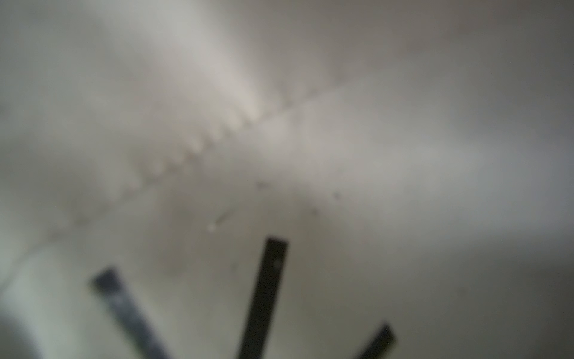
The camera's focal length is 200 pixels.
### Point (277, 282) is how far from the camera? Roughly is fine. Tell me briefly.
Somewhere near 2 in.

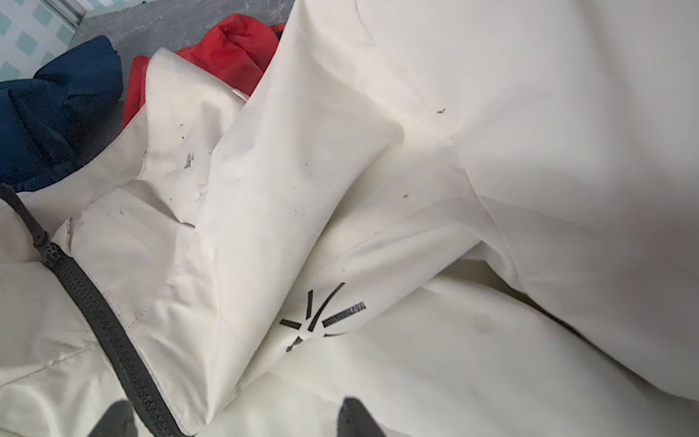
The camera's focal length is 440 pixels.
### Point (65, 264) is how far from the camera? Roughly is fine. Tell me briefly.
Somewhere near 9 in.

